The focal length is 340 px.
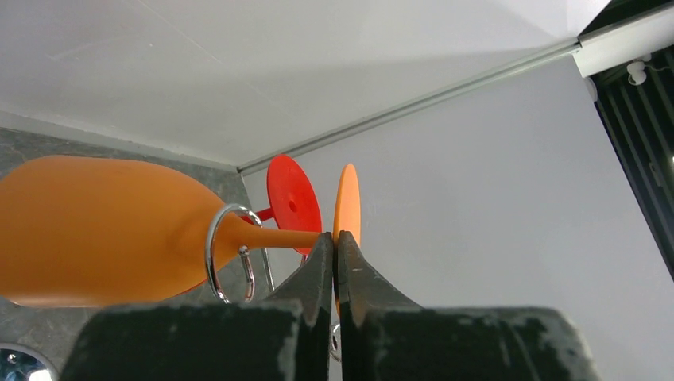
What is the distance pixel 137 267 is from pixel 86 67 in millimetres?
393

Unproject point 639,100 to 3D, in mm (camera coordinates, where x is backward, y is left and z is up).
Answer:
(-2154, -1882, 579)

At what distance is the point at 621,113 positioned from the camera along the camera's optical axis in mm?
2309

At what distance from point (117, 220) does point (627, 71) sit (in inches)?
107.74

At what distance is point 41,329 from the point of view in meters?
0.371

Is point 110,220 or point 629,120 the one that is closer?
point 110,220

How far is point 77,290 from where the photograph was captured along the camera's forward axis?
12.5 centimetres

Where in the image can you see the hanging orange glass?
(96,229)

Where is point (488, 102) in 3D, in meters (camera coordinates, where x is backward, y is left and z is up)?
(-0.890, -0.380, 0.232)

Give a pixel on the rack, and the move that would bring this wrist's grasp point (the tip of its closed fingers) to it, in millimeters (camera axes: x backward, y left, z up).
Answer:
(211,255), offset (14, 50, -7)

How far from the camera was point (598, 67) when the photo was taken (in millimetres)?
1712

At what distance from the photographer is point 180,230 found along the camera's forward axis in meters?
0.136

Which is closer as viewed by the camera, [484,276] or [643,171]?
[484,276]

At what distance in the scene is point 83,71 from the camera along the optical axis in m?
0.406

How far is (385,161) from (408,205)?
0.137 m

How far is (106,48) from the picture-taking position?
381mm

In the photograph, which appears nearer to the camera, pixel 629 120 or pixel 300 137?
pixel 300 137

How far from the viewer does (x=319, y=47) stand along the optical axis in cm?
52.7

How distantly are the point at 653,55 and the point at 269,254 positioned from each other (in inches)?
91.71
